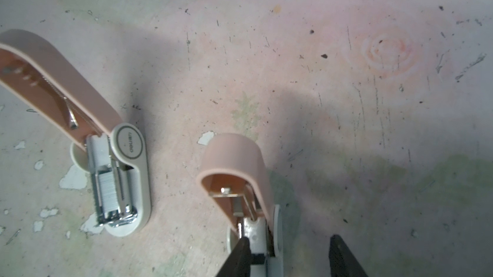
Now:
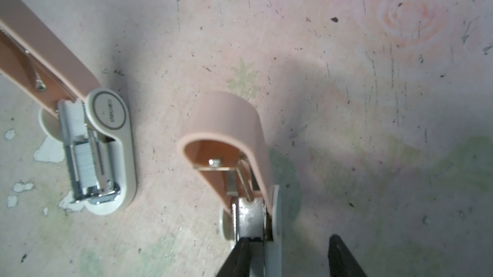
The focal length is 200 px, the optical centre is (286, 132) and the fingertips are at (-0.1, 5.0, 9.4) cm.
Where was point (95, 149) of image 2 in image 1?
[117, 177]
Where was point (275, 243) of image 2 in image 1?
[277, 259]
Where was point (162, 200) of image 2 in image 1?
[173, 222]
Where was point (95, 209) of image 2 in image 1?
[114, 231]
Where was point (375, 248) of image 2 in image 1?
[369, 261]
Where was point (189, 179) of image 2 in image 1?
[198, 201]
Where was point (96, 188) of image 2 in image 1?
[117, 212]
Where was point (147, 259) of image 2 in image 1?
out of view
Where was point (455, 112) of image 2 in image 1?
[434, 134]
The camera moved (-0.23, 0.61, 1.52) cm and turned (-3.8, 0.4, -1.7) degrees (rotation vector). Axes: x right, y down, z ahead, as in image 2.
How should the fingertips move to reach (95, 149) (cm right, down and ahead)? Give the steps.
Match in image 1: (117, 177)
Lens distortion: small
Without the rotation = (117, 177) rotated by (3.8, -0.4, 1.7) degrees = (116, 158)
Parallax in x = 116 - 95 = 21 px
Pixels from centre = 116 - 286 = -170 px
Depth = (focal length * move right - pixels from centre * move ahead) / parallax = (200 * (-0.23) - (-170) * 1.52) / 21 = (-46 - (-258.4)) / 21 = 212.4 / 21 = 10.1 cm
Right of the camera = (x - centre x) * depth / focal length = (95 - 286) * 10.1 / 200 = -9.6 cm
Down from the camera = (y - centre y) * depth / focal length = (149 - 132) * 10.1 / 200 = 0.9 cm
From the fingertips = (right, down, depth) - fingertips = (-9.6, 0.9, 10.1) - (-0.1, 5.0, 9.4) = (-9.5, -4.1, 0.7) cm
Between the fingers? no
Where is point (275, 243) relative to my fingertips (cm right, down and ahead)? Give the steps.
Match in image 1: (277, 259)
Lens distortion: small
Without the rotation = (277, 259) rotated by (3.8, -0.4, 1.7) degrees = (273, 241)
Parallax in x = 273 - 275 = -2 px, too small to triangulate
Depth ~ 10.2 cm
Right of the camera ~ -0.6 cm
Down from the camera ~ 5.3 cm
From the fingertips = (right, down, depth) - fingertips = (-0.6, 5.3, 10.2) - (-0.1, 5.0, 9.4) = (-0.5, 0.3, 0.8) cm
Between the fingers? maybe
